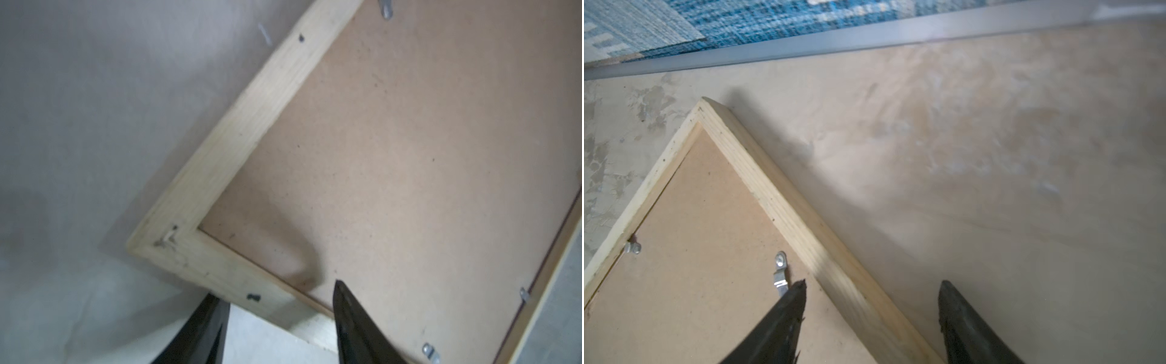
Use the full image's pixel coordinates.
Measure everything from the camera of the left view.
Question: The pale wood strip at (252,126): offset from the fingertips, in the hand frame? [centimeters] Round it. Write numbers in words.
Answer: one centimetre to the left; seven centimetres up; two centimetres forward

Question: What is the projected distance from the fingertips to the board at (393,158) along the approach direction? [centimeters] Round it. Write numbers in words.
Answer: four centimetres

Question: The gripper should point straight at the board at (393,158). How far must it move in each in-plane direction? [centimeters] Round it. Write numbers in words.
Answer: six centimetres to the right; four centimetres up

